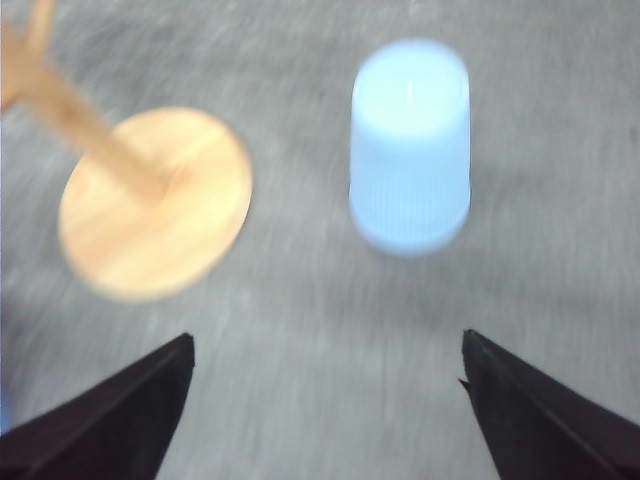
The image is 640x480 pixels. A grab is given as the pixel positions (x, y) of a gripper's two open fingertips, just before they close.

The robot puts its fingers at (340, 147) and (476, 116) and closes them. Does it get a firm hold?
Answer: Yes

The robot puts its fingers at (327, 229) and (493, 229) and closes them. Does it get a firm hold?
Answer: No

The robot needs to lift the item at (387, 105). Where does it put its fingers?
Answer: [[334, 142], [488, 138]]

